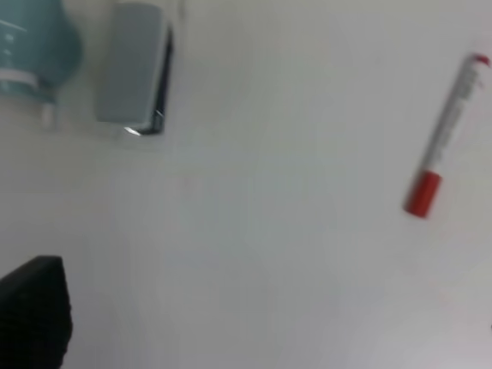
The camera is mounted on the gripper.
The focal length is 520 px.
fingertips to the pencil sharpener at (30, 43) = 12.5 in
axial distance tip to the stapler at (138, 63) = 10.5 in
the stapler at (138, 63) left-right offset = left: 3.5 in
